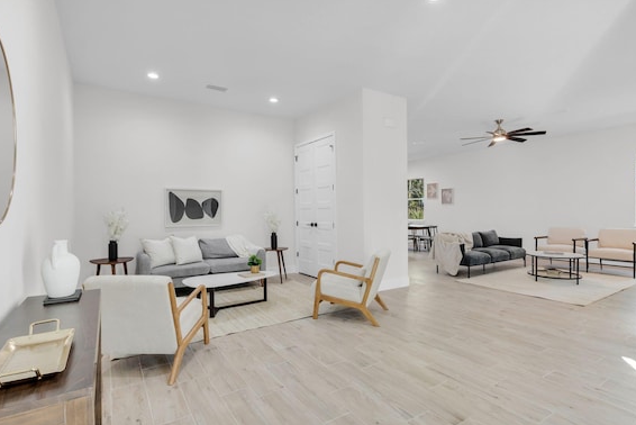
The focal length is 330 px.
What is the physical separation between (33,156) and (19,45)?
0.64 m

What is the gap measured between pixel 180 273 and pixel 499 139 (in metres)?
6.26

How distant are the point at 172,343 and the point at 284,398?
1002 mm

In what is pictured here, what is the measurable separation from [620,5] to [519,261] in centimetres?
615

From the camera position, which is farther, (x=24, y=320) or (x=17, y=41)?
(x=17, y=41)

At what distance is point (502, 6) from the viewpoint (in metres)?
2.99

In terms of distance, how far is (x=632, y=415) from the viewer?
6.64 ft

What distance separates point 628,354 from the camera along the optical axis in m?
2.86

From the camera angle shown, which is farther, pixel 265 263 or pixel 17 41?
pixel 265 263

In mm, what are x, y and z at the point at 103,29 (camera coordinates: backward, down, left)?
(-3402, -1863, 2186)

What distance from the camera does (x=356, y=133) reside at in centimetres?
499

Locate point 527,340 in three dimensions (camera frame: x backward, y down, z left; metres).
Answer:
(-3.20, 1.25, -2.04)

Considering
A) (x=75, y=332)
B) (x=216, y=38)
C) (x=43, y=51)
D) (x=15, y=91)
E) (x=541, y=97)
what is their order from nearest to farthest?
(x=75, y=332), (x=15, y=91), (x=43, y=51), (x=216, y=38), (x=541, y=97)

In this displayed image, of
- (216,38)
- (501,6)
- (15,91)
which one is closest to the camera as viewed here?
(15,91)

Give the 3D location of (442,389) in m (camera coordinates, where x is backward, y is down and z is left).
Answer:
(-2.33, 1.26, -0.89)

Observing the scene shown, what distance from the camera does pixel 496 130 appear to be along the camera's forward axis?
268 inches

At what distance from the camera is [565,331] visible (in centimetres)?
341

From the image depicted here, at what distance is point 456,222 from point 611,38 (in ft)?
23.6

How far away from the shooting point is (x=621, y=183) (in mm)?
7134

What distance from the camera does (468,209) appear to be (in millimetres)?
10017

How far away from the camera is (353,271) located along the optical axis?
16.1ft

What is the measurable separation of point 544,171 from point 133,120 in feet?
30.1

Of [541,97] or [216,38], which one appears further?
[541,97]
